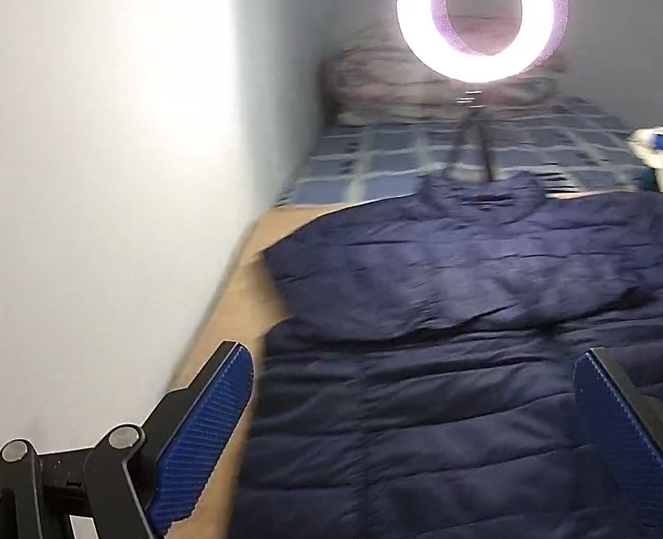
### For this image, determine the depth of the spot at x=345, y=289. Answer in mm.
~538 mm

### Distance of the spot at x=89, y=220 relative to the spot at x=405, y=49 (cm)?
~108.4 cm

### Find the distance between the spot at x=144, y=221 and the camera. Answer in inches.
~17.3 in

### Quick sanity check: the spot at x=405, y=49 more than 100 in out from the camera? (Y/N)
N

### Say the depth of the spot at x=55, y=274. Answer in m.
~0.307 m

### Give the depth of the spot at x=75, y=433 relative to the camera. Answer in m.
~0.308 m

